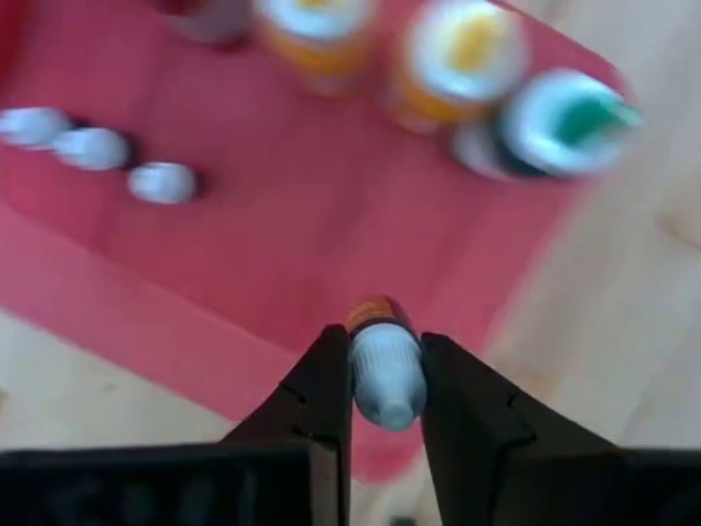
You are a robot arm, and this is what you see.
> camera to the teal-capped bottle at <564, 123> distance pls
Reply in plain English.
I'd estimate 5.4 inches.
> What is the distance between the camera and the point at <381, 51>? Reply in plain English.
I'd say 8.8 inches.
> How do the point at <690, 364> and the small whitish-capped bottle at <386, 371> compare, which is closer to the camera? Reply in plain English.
The small whitish-capped bottle at <386, 371>, by the look of it.
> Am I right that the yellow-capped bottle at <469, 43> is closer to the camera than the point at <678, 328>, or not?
yes
